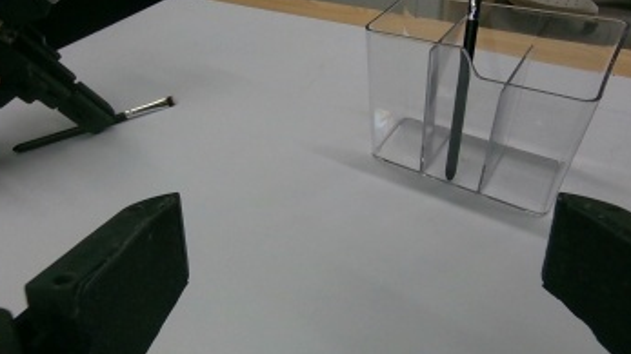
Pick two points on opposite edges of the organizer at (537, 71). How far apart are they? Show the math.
Real size ~ 12.4 cm
Opposite edges: (368, 44), (588, 121)
Apparent size = sqrt((588 - 368)**2 + (121 - 44)**2) = 233 px
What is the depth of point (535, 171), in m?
0.226
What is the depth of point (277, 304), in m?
0.222
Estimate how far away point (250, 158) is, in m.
0.316
